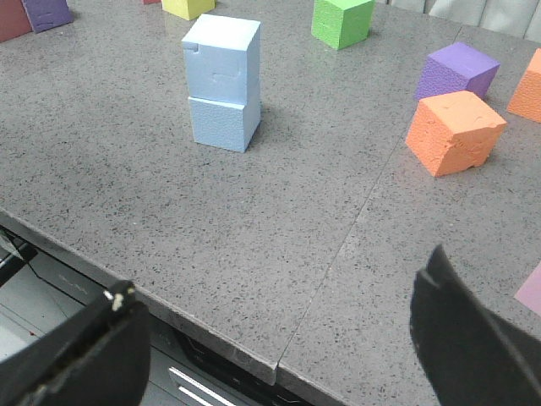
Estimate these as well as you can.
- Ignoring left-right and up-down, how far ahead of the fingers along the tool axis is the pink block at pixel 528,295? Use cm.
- Approximately 19.1 centimeters
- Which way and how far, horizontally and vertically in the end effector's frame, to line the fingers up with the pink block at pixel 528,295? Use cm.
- Right: 20.5 centimeters and down: 12.5 centimeters
